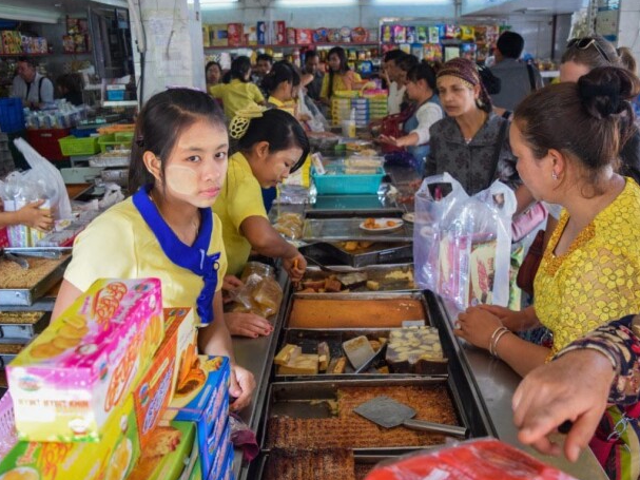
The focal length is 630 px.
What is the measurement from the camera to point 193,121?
5.72ft

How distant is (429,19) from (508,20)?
178 cm

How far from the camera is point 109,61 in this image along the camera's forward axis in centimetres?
585

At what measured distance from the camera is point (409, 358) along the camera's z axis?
211cm

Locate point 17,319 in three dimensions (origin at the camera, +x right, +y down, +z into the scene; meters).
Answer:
(-1.36, 0.36, 2.83)

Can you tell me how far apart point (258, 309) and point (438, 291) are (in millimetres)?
720

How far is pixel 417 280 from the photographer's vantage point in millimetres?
2698

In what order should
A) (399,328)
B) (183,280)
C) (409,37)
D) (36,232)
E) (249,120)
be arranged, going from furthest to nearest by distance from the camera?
(409,37)
(36,232)
(249,120)
(399,328)
(183,280)

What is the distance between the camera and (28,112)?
28.4 ft

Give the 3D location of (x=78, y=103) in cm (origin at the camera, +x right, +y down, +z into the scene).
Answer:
(-385, -217, 1008)

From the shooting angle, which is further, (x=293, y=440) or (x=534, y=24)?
(x=534, y=24)

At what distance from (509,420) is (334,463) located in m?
0.48

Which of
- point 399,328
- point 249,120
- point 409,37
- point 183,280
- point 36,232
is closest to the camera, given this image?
point 183,280

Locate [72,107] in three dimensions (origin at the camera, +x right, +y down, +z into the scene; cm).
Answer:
(-360, -193, 918)

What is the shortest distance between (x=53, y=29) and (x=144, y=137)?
10488mm

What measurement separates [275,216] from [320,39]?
9.57 m

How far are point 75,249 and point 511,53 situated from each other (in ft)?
18.7

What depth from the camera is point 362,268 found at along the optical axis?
10.5 ft

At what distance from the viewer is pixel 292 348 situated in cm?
219

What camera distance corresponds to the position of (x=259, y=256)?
3138 millimetres

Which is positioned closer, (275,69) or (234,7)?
(275,69)

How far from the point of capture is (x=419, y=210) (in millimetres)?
2679

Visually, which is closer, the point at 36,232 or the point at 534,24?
the point at 36,232
